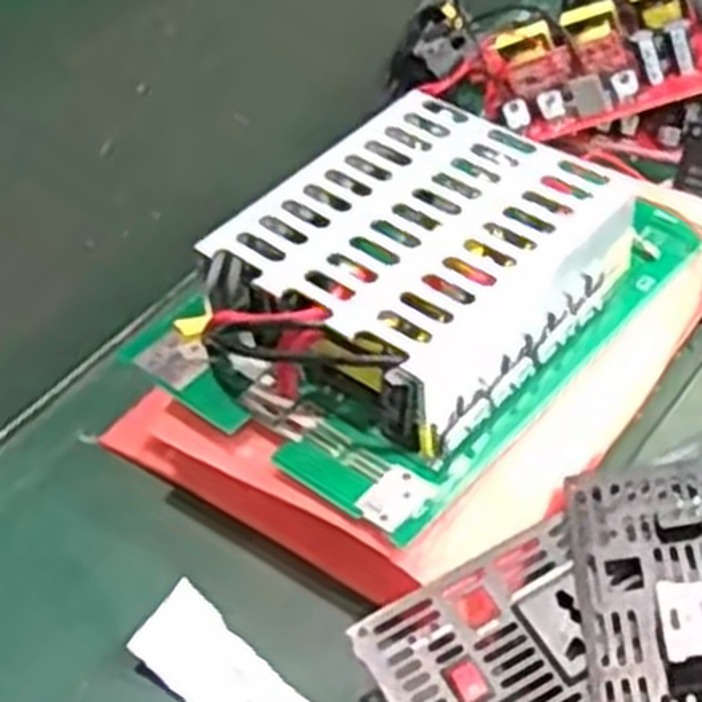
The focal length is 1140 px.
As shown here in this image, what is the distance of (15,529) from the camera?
574mm

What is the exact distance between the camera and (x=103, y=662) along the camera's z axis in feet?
1.692

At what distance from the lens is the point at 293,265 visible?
1.724 feet

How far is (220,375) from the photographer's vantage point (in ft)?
1.804

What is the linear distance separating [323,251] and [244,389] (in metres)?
0.076

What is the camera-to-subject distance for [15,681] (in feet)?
1.692

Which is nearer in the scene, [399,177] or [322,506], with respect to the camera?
[322,506]

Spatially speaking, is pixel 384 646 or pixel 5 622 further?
pixel 5 622

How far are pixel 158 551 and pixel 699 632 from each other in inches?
10.24

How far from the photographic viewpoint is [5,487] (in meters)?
0.593

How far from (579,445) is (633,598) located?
0.281ft

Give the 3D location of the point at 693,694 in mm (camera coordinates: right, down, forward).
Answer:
(133, 133, 430)

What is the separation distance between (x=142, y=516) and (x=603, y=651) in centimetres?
24.1

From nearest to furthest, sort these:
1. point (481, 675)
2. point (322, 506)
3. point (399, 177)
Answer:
point (481, 675) < point (322, 506) < point (399, 177)

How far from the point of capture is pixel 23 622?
0.537m

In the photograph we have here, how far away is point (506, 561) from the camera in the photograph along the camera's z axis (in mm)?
489

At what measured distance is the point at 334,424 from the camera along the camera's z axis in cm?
52.1

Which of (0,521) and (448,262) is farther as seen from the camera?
(0,521)

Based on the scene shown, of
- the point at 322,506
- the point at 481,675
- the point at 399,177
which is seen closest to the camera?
the point at 481,675

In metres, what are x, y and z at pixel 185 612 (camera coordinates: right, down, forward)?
(-0.073, 0.116, 0.505)

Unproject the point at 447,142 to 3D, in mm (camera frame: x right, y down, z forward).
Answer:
(48, -104, 574)

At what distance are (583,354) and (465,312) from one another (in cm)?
8.3
